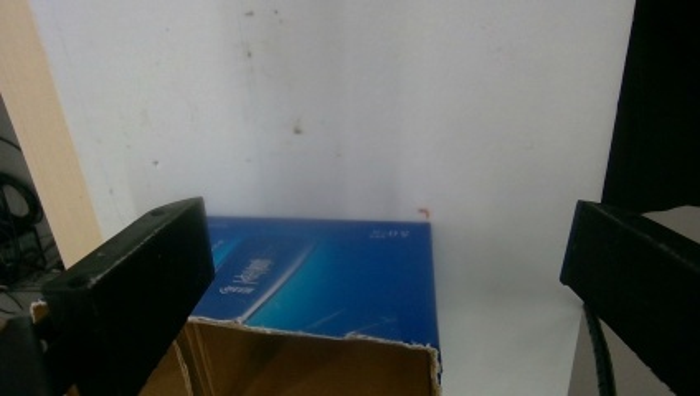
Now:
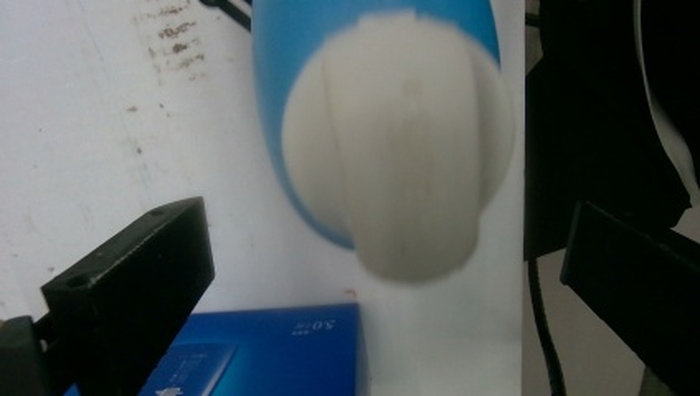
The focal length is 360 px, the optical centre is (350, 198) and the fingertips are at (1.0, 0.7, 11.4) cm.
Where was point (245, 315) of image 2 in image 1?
[321, 222]
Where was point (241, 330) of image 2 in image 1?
[320, 231]
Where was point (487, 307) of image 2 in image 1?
[553, 248]
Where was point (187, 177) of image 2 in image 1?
[288, 83]
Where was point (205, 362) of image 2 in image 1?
[289, 248]
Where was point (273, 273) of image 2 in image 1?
[354, 184]
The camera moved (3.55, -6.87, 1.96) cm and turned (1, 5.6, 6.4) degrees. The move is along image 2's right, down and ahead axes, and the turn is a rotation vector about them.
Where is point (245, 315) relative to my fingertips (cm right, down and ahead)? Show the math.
Same point in image 1: (321, 222)
Lens distortion: small
With the camera's turn undone = (321, 222) rotated by (-1, -5.6, -6.4) degrees = (288, 234)
Disparity in y = 234 - 315 = -81 px
Pixels from centre = 234 - 198 = 36 px
Depth = (focal length · move down - pixels from centre · move ahead) / disparity = (360 · (-6.87) - 36 · 1.96) / (-81) = (-2473.2 - 70.56) / (-81) = -2543.76 / (-81) = 31.4 cm
Right of the camera = (x - centre x) · depth / focal length = (245 - 350) · 31.4 / 360 = -9.2 cm
Down from the camera = (y - centre y) · depth / focal length = (315 - 198) · 31.4 / 360 = 10.2 cm
From the fingertips = (right, down, depth) - fingertips = (-9.2, 10.2, 31.4) - (1.0, 0.7, 11.4) = (-10.2, 9.5, 20.0) cm
Between the fingers? no
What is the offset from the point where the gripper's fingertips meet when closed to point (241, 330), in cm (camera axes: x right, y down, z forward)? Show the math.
Same point in image 1: (320, 231)
Lens distortion: small
With the camera's turn undone = (320, 231) rotated by (-1, -5.6, -6.4) degrees = (288, 243)
Disparity in y = 243 - 330 = -87 px
Pixels from centre = 243 - 198 = 45 px
Depth = (focal length · move down - pixels from centre · move ahead) / disparity = (360 · (-6.87) - 45 · 1.96) / (-87) = (-2473.2 - 88.2) / (-87) = -2561.4 / (-87) = 29.4 cm
Right of the camera = (x - centre x) · depth / focal length = (241 - 350) · 29.4 / 360 = -8.9 cm
Down from the camera = (y - centre y) · depth / focal length = (330 - 198) · 29.4 / 360 = 10.8 cm
From the fingertips = (right, down, depth) - fingertips = (-8.9, 10.8, 29.4) - (1.0, 0.7, 11.4) = (-9.9, 10.1, 18.0) cm
Between the fingers? no
